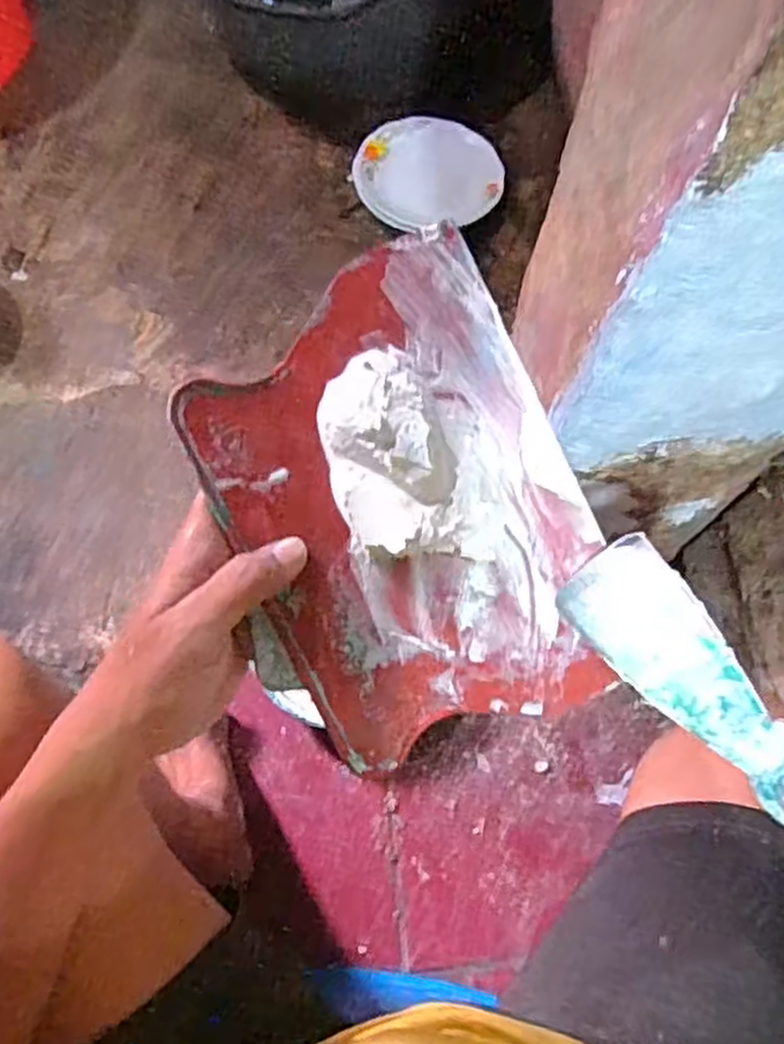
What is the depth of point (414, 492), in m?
0.302
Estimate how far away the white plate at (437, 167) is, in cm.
111.3
